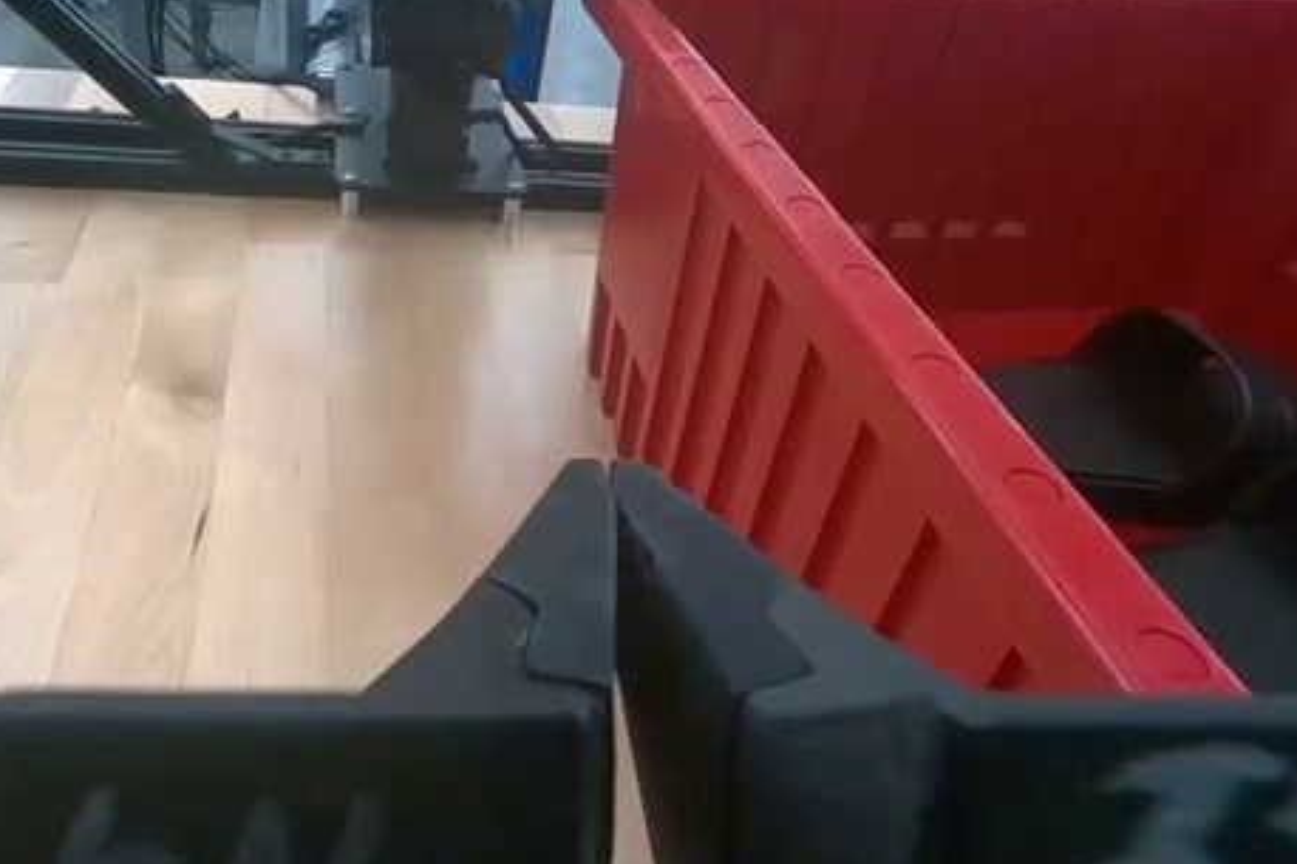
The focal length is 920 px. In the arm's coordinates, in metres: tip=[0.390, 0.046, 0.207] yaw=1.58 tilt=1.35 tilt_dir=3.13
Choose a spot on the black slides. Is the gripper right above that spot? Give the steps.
Black slides: pixel (1207, 432)
Where the gripper would land: below the picture
Gap right in the picture ≈ 0.310 m
Gap up in the picture ≈ 0.243 m
Picture right, in the arm's axes = (cos(yaw), sin(yaw)) = (cos(1.58), sin(1.58)) = (-0.009, 1.000)
Picture up, in the arm's axes = (-sin(yaw), cos(yaw)) = (-1.000, -0.009)
Move = gap right * picture right + gap up * picture up = 0.310 * (-0.009, 1.000) + 0.243 * (-1.000, -0.009) = (-0.246, 0.308) m
New position = tip + move = (0.390, 0.046) + (-0.246, 0.308) = (0.144, 0.354) m
Length of the move = sqrt((-0.246)^2 + 0.308^2) = 0.394 m
Lined up (within 0.02 m)? 0.394 >= 0.02, so no
